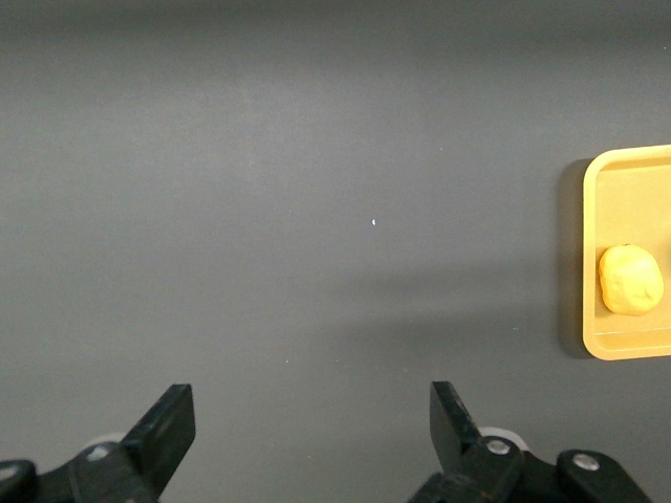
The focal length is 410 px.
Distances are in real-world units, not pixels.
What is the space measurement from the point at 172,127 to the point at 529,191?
1.487 ft

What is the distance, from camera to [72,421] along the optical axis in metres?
0.56

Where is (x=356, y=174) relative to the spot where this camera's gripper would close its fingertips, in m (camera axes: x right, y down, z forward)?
(0.033, -0.164, 0.344)

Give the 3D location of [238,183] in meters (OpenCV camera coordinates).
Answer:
(-0.126, -0.091, 0.511)

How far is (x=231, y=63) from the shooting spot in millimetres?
488

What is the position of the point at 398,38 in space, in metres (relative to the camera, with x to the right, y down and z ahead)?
(0.072, -0.260, 0.482)

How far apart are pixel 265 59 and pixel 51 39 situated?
0.26m

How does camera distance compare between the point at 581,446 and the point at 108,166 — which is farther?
the point at 581,446

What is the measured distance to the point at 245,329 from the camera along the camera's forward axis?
1.775 feet

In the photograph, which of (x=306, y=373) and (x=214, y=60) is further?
(x=306, y=373)

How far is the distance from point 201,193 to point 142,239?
0.10 meters

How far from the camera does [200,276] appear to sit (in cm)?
53.0

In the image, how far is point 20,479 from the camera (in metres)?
0.10

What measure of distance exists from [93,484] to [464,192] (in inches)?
19.27

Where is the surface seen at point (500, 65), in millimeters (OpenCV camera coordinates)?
(195, -230, 486)

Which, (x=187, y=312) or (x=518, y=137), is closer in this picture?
(x=518, y=137)

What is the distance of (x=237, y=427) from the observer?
564mm

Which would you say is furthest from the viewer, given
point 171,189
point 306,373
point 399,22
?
point 306,373

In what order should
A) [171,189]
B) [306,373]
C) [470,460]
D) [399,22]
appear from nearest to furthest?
1. [470,460]
2. [399,22]
3. [171,189]
4. [306,373]

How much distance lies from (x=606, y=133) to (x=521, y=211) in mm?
138

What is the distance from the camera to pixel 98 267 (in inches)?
20.80

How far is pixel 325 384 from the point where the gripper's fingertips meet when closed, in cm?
40.5

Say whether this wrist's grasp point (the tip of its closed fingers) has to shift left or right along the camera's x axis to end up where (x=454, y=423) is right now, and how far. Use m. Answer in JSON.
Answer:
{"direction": "right", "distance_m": 0.045}

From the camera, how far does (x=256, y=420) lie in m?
0.56

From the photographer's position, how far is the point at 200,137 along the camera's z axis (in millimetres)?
502

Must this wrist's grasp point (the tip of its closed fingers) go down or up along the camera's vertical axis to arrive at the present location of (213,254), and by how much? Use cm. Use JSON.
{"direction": "up", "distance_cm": 6.5}

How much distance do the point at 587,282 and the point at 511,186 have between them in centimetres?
15.3
